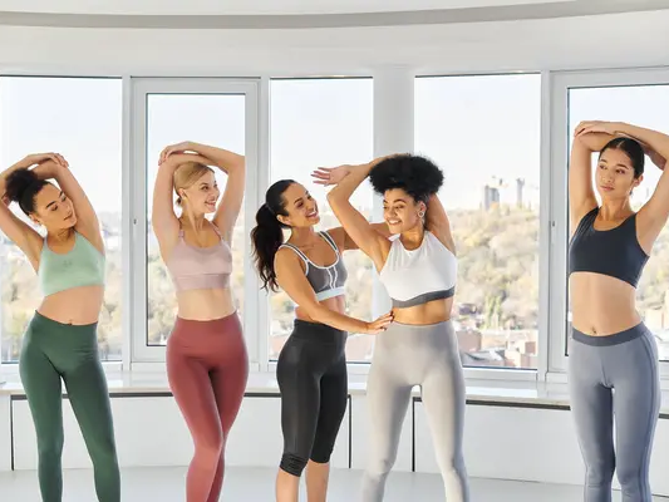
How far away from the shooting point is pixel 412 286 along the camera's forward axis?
3725 millimetres

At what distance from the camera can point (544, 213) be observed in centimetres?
589

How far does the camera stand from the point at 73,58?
18.0 feet

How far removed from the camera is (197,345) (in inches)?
159

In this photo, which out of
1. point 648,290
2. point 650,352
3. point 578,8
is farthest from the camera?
point 648,290

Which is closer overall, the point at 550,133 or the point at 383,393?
the point at 383,393

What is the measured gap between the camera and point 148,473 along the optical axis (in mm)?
5429

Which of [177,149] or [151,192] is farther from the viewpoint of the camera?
[151,192]

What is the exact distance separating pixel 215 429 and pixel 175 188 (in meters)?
1.10

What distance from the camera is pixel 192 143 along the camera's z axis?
4199mm

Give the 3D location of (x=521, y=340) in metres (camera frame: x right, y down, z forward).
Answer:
(1.21, 0.58, 6.04)

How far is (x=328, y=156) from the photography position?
6.25m

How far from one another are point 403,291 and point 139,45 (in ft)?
8.22

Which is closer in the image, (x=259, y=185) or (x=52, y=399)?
(x=52, y=399)

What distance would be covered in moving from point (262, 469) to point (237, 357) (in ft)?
5.41

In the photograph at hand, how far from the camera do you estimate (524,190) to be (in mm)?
5993

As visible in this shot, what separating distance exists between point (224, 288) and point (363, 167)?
825mm

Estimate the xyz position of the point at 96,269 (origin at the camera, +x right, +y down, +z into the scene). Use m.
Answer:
(-1.06, 0.08, 4.14)

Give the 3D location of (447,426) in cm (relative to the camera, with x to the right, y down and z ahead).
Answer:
(44, 68, 363)

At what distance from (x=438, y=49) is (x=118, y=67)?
6.54 ft

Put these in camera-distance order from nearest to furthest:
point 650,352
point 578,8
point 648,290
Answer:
1. point 650,352
2. point 578,8
3. point 648,290

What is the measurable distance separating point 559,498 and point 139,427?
246 centimetres

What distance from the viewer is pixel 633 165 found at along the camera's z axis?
12.3ft
